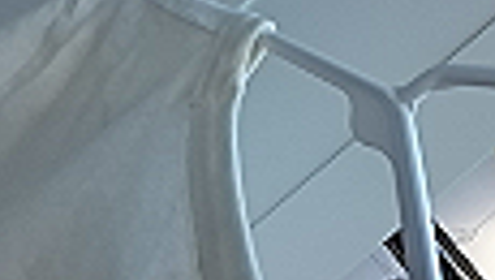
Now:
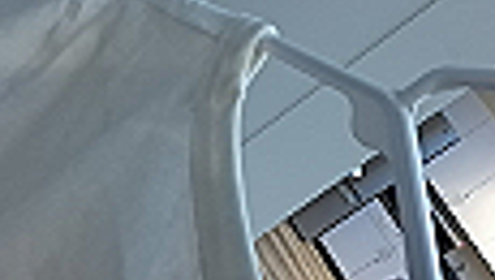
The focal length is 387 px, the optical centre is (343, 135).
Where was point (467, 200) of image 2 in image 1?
[475, 237]
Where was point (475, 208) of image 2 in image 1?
[484, 245]
